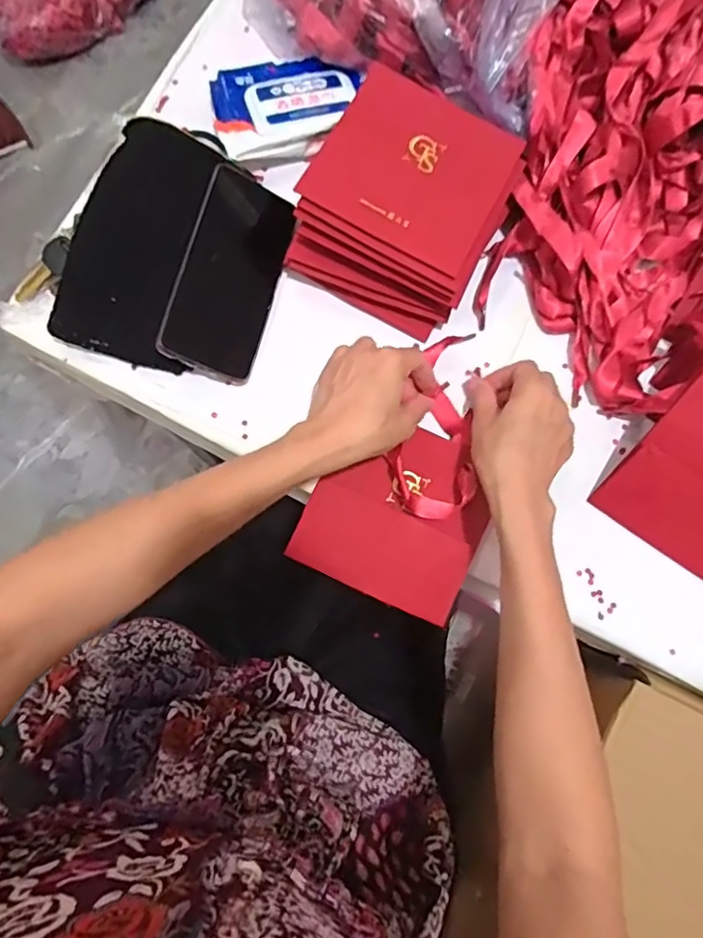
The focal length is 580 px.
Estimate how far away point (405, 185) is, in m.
0.442
